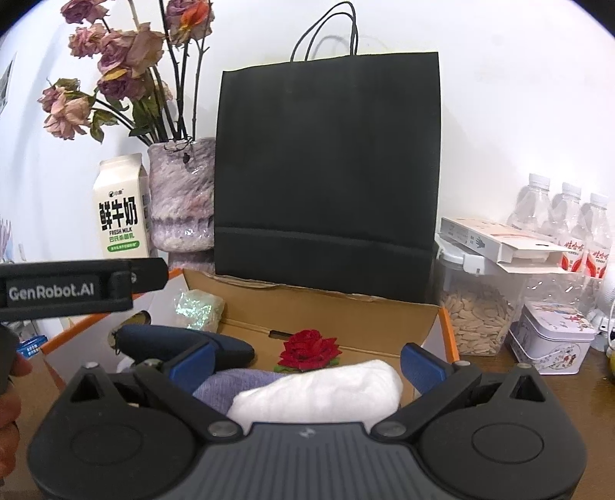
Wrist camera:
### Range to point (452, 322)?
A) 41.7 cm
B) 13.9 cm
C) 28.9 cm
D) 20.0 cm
C) 28.9 cm

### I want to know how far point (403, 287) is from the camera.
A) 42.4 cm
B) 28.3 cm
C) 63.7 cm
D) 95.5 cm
B) 28.3 cm

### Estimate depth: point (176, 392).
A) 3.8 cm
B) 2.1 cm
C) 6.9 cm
C) 6.9 cm

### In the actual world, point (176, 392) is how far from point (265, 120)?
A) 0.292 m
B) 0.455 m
A) 0.292 m

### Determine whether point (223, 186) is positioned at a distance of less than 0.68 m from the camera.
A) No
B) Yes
B) Yes

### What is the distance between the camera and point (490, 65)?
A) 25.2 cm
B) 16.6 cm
A) 25.2 cm

